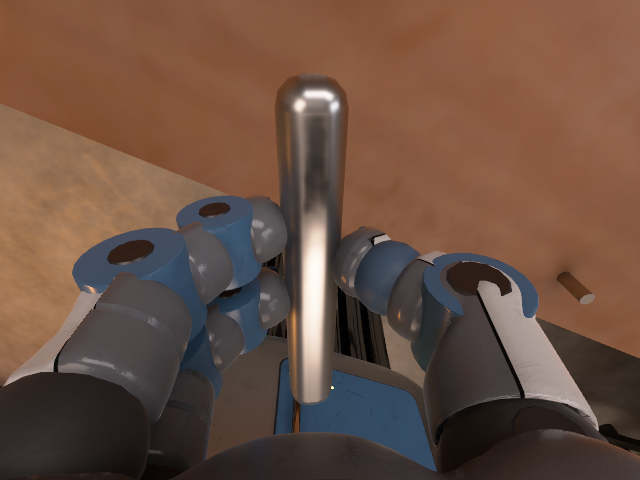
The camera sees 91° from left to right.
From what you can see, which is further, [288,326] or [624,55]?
[624,55]

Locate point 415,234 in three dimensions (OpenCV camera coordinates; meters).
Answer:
(0.080, -0.005, 0.262)

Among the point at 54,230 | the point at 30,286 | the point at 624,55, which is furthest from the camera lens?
the point at 30,286

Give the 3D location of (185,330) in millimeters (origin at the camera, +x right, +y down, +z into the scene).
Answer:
(-29, 19, 67)

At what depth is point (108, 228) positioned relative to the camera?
3.896ft

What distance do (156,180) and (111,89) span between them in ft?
3.273

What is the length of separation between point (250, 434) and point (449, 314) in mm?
279

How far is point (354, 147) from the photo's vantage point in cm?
22.2

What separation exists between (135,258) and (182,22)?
0.175 m

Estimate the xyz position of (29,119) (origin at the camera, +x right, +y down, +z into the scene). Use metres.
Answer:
(-0.899, -0.373, 0.973)

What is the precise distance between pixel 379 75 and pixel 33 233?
4.925ft

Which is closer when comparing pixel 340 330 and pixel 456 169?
pixel 456 169

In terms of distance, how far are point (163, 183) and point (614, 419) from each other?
9.705ft

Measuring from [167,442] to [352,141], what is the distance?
19.7cm

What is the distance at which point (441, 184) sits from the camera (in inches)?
9.40

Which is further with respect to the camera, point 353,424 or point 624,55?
point 353,424

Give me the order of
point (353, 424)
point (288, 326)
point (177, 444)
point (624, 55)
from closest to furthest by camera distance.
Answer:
point (177, 444), point (288, 326), point (624, 55), point (353, 424)

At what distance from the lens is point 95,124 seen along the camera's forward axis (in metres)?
0.210

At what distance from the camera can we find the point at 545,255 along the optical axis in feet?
0.911

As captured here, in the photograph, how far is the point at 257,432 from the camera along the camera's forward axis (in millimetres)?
285

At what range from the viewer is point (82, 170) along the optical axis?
1.064 m

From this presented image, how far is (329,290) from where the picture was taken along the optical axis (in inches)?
4.34

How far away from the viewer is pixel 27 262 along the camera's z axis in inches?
49.71
